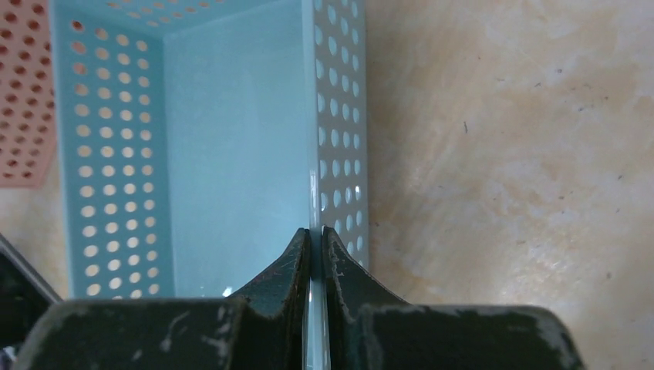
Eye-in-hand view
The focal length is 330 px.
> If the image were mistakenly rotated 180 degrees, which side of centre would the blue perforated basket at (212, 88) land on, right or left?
right
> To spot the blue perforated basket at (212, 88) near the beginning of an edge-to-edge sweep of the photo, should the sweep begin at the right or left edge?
left
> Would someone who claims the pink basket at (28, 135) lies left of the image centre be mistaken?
no
